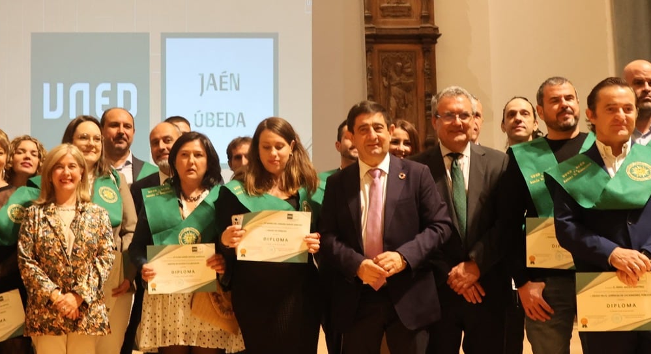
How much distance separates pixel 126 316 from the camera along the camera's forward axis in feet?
15.0

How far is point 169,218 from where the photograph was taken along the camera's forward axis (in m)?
4.45

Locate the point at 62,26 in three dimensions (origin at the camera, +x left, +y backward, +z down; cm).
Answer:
(216, -873, -124)

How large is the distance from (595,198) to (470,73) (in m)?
7.06

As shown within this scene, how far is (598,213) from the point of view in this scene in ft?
12.2

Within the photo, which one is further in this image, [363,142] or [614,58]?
[614,58]

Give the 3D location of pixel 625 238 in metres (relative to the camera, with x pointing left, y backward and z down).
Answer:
(-1.00, -3.69, 0.21)

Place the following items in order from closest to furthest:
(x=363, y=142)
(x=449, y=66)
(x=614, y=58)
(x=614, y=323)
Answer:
1. (x=614, y=323)
2. (x=363, y=142)
3. (x=614, y=58)
4. (x=449, y=66)

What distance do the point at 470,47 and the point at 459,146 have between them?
6343 millimetres

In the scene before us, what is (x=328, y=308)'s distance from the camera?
440cm

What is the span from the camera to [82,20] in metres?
8.82

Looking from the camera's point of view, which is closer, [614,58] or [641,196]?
[641,196]

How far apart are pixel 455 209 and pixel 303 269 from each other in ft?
2.18

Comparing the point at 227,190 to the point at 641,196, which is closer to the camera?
the point at 641,196

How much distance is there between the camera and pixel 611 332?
365cm

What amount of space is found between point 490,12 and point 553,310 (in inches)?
275

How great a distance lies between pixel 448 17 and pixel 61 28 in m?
3.89

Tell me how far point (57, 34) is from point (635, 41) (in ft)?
15.1

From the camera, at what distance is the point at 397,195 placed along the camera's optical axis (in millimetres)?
4173

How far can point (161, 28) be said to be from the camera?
891 centimetres

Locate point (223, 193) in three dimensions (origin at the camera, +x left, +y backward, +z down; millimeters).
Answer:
(413, -4333, 67)

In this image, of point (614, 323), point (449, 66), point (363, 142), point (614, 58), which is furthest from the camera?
point (449, 66)

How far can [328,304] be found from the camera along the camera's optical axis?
4386mm
